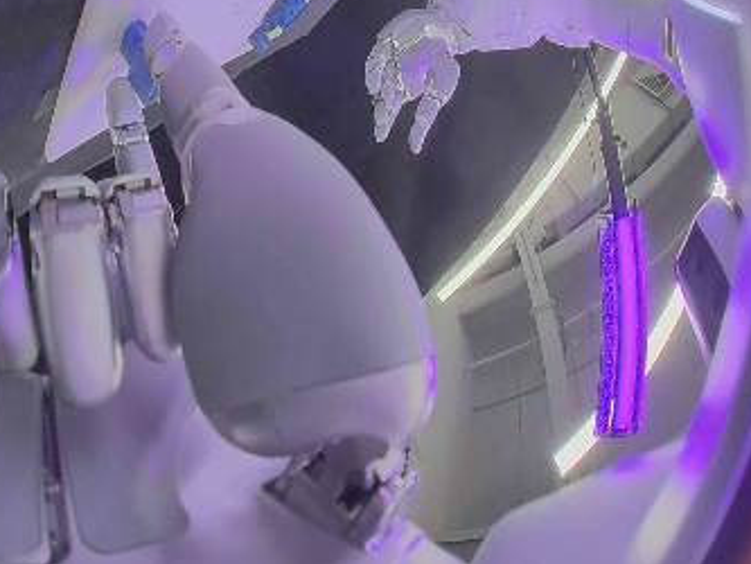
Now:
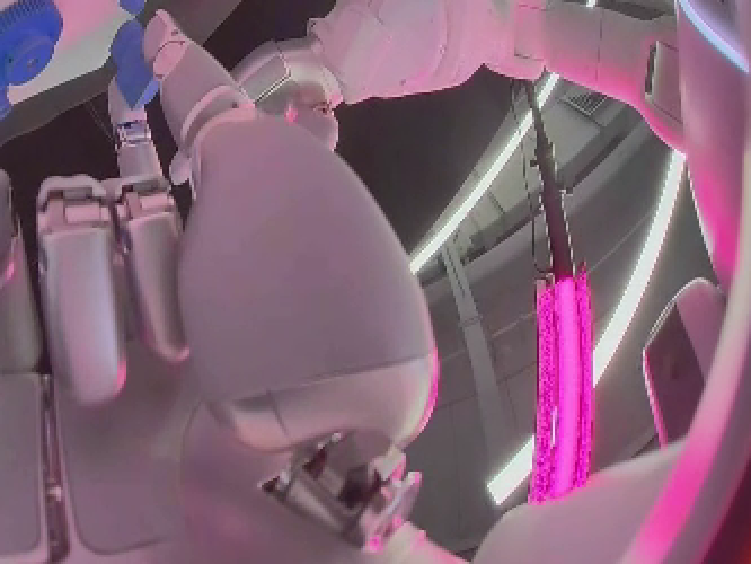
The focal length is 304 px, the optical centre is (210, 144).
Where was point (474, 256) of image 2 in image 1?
[547, 244]
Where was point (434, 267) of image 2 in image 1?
[508, 255]
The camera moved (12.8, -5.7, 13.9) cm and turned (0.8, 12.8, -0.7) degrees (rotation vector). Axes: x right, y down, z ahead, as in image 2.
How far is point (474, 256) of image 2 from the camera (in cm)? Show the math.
Same point in image 1: (547, 244)
Lens distortion: too large to triangulate
Estimated depth: about 229.8 cm
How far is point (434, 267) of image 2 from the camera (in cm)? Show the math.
Same point in image 1: (508, 255)
Lens distortion: too large to triangulate
Estimated depth: about 236.0 cm
